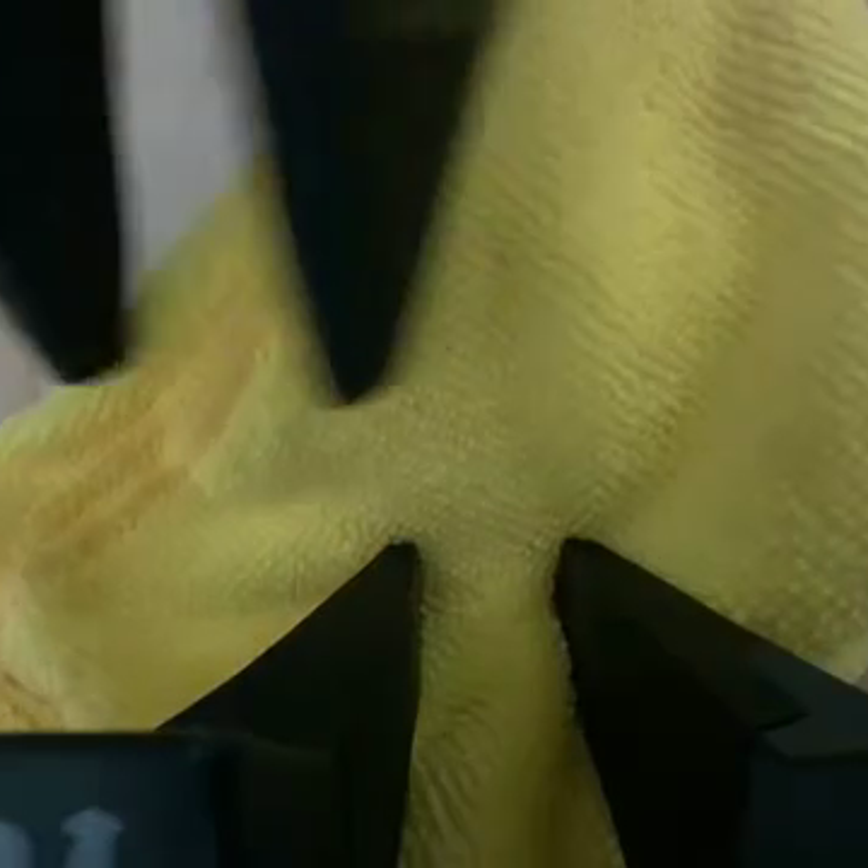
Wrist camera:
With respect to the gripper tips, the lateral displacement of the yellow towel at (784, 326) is 0.03 m right.
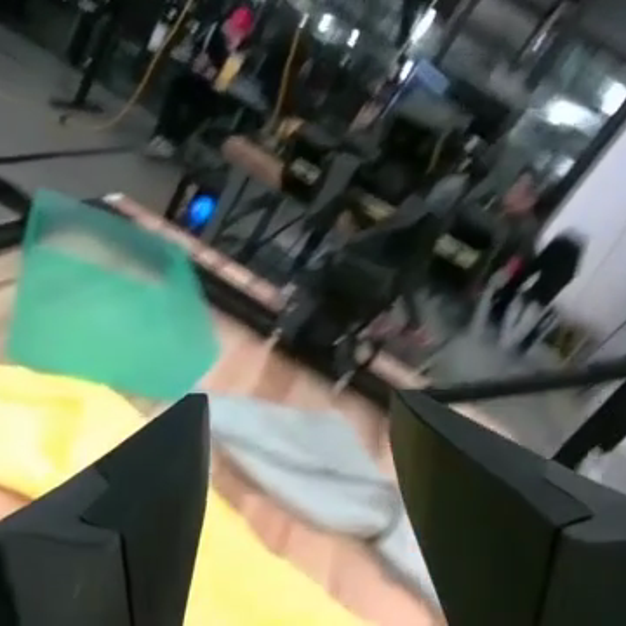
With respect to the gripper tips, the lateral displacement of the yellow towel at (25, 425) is 0.17 m left.
